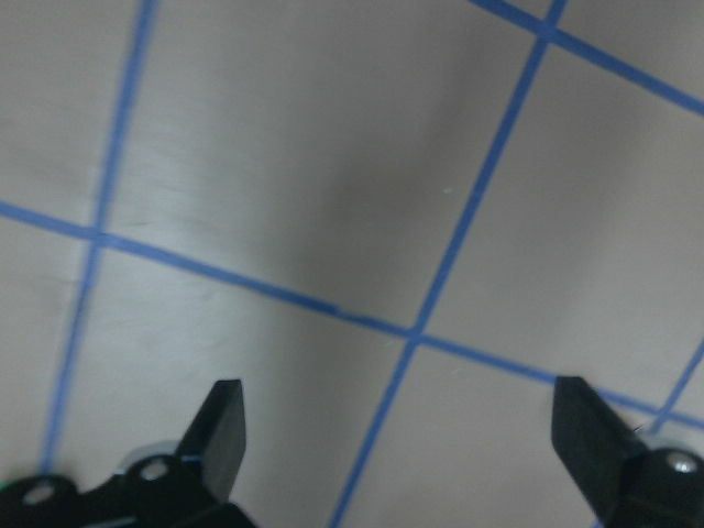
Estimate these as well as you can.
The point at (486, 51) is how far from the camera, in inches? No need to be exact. 14
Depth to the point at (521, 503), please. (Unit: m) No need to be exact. 0.45
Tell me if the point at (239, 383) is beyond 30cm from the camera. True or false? false
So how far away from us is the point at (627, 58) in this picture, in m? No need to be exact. 0.36
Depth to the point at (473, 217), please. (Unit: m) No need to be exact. 0.38
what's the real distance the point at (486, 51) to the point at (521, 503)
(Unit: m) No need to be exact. 0.37
